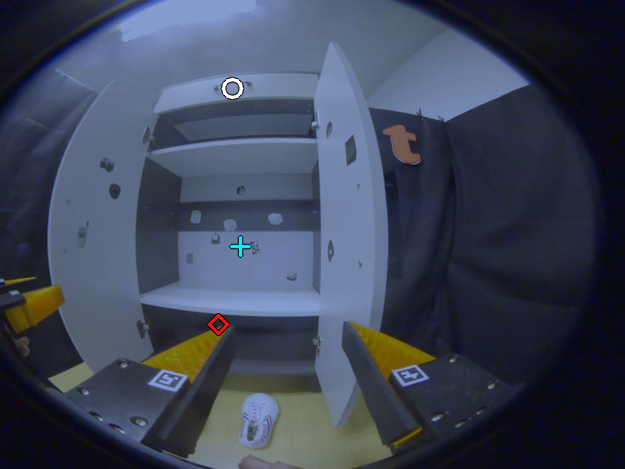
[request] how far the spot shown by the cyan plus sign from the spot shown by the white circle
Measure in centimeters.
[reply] 60.8 cm.
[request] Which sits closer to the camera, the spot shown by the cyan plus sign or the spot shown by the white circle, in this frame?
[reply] The spot shown by the white circle.
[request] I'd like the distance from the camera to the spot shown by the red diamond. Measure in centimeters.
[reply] 66.5 cm.
